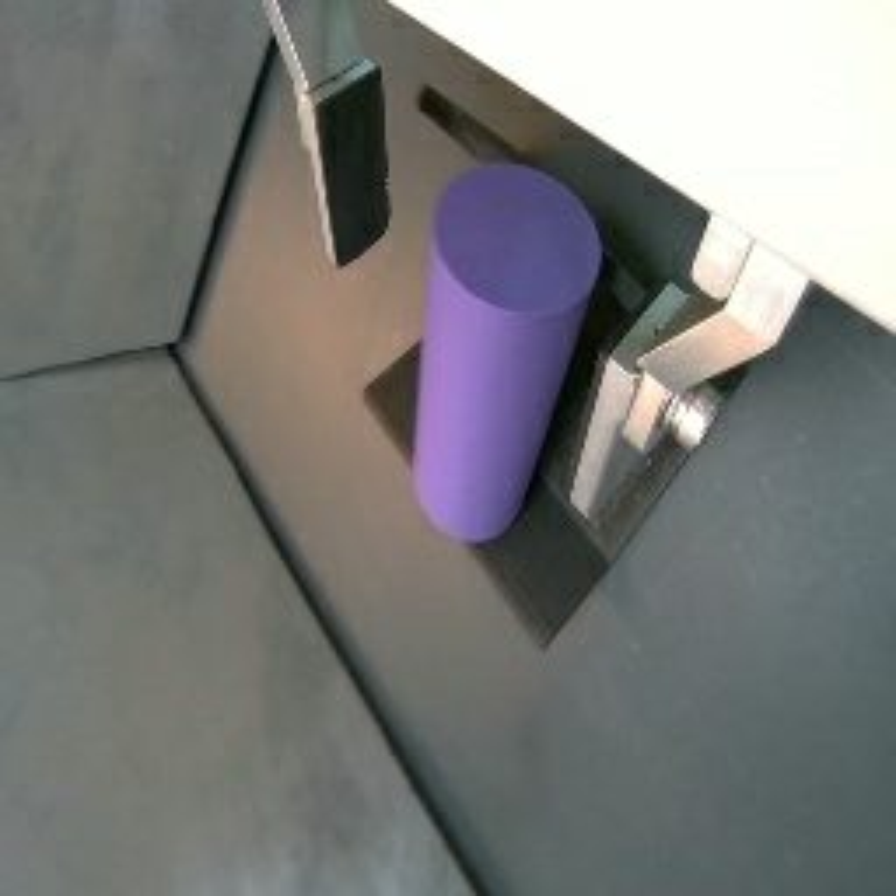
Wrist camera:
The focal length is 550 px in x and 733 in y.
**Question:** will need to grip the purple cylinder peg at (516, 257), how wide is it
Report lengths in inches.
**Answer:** 1.7

